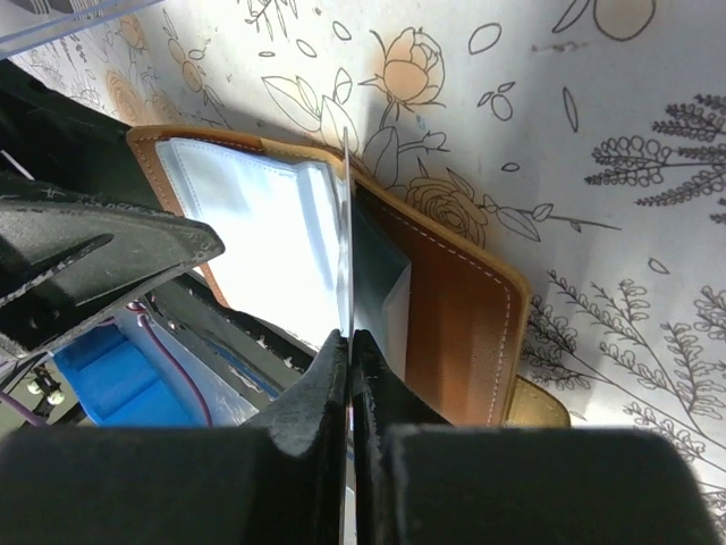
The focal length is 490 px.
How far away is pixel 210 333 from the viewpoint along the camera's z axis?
397 mm

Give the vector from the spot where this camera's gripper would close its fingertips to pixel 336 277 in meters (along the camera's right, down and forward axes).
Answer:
(-0.006, -0.018, 0.028)

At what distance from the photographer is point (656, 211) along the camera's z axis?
93 mm

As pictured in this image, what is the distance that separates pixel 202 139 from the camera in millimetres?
175

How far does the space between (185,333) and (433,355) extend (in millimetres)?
338

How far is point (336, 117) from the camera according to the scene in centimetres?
14.0

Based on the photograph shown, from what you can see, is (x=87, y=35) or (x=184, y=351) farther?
(x=184, y=351)

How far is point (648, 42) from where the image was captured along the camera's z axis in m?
0.08

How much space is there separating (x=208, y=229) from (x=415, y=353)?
81 mm

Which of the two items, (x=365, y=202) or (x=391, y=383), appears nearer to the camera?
(x=391, y=383)

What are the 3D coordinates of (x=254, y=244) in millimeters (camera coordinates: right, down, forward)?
(-43, -11, 196)

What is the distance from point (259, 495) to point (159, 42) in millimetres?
197

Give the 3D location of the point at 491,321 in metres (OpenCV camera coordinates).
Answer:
(0.035, 0.013, 0.134)

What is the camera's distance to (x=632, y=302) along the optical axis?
0.11m

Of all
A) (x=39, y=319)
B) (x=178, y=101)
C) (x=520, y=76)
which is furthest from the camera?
(x=178, y=101)

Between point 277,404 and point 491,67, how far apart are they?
3.06 inches

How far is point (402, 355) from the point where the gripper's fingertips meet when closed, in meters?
0.03

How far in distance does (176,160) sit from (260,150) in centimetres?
4.0

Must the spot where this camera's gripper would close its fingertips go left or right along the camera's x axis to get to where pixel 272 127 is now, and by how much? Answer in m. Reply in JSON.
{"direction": "left", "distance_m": 0.027}

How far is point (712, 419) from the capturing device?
110 mm

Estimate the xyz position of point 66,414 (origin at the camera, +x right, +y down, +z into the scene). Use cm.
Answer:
(-82.7, 39.7, 133.6)

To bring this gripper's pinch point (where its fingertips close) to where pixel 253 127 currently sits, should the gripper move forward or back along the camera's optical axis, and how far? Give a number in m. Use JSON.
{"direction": "forward", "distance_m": 0.024}

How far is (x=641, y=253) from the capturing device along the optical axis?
100mm

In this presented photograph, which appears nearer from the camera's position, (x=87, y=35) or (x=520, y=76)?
(x=520, y=76)

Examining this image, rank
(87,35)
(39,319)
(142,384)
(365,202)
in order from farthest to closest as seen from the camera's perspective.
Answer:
(142,384) → (87,35) → (39,319) → (365,202)

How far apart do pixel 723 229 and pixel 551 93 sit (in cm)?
3.9

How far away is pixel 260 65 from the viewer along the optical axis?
0.491ft
